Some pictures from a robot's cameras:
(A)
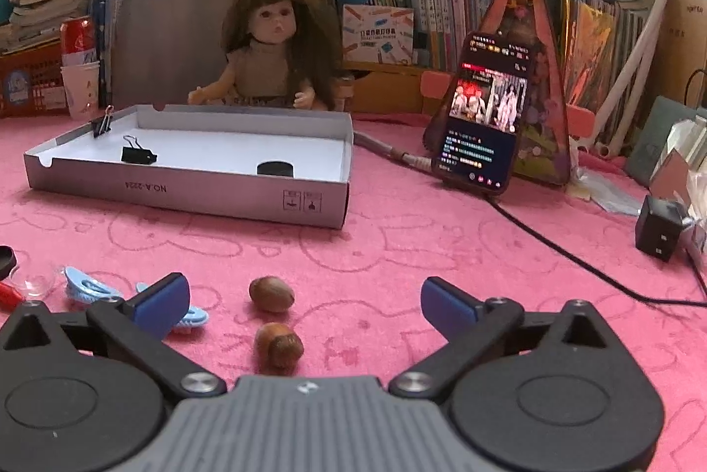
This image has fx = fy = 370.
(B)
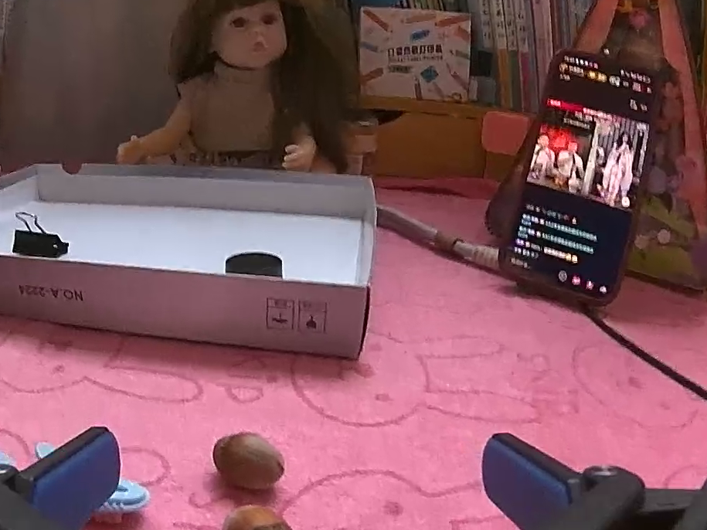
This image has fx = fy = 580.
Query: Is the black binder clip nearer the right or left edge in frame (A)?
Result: Left
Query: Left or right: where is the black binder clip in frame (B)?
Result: Left
